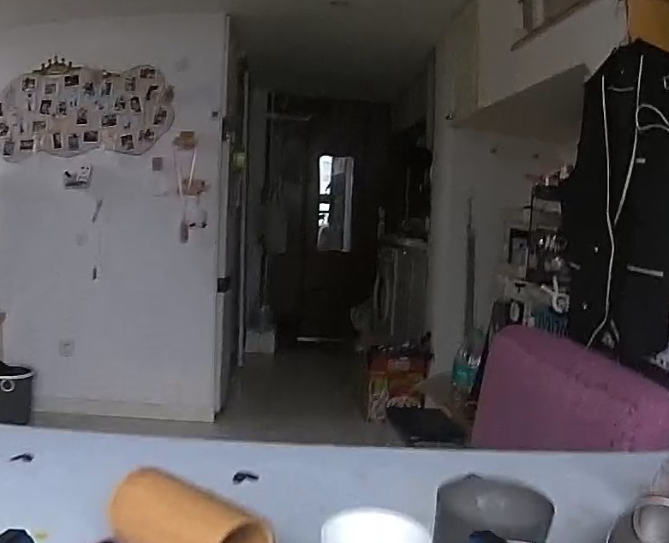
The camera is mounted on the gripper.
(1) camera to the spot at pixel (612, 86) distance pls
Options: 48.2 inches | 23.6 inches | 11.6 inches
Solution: 48.2 inches
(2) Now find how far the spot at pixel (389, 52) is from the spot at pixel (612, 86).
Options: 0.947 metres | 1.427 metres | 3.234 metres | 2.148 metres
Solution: 2.148 metres
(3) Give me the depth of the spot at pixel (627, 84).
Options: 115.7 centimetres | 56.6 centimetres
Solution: 115.7 centimetres
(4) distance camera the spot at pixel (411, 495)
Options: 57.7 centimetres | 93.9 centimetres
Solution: 57.7 centimetres
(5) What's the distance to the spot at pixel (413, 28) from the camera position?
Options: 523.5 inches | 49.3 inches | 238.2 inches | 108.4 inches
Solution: 108.4 inches
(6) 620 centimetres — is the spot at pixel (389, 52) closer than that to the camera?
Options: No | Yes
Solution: Yes
